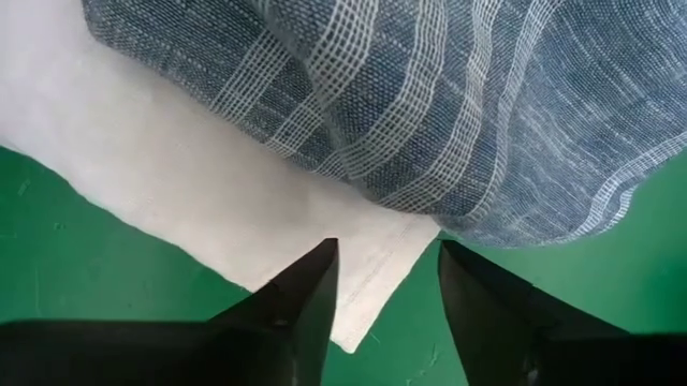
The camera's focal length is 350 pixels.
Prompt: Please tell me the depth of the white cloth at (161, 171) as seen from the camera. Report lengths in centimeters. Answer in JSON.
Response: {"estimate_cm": 12.6}

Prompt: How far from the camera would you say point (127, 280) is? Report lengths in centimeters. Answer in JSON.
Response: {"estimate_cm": 14.1}

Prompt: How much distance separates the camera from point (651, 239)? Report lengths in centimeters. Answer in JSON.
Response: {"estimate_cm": 20.9}

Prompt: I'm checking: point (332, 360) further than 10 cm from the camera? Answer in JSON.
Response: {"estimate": true}

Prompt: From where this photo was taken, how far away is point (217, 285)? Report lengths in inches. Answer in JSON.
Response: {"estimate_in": 5.9}

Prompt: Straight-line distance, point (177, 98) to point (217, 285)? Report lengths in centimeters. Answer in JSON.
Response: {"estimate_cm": 7.8}

